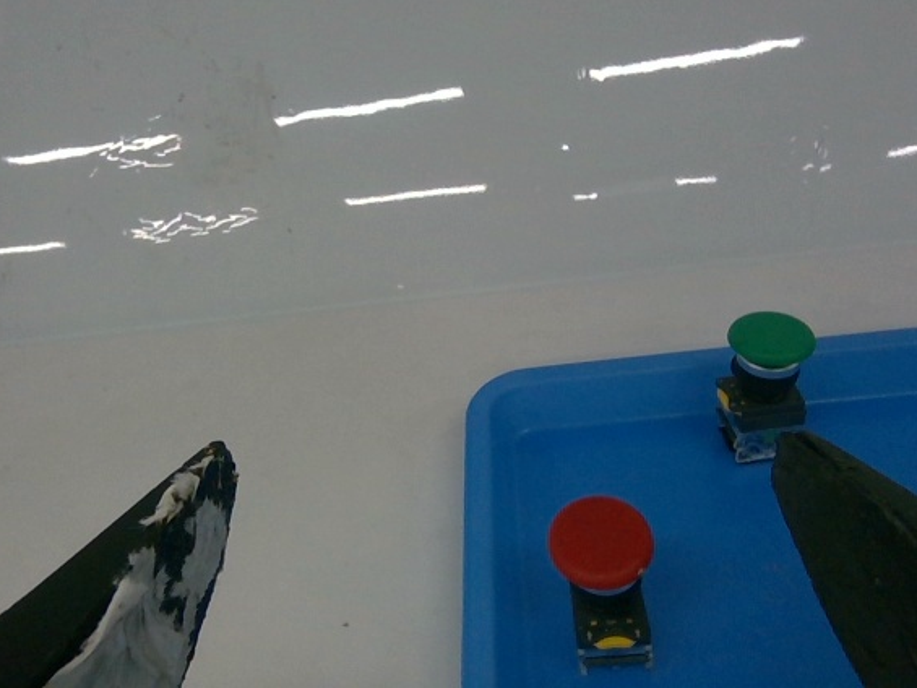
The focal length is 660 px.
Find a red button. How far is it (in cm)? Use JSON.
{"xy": [601, 537], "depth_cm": 23.7}
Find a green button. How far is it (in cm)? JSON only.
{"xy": [773, 339], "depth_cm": 30.8}
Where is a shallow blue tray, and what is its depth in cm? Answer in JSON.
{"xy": [625, 427], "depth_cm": 37.5}
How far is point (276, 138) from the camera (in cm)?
53.4
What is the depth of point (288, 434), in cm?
42.6
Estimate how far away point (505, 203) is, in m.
0.526
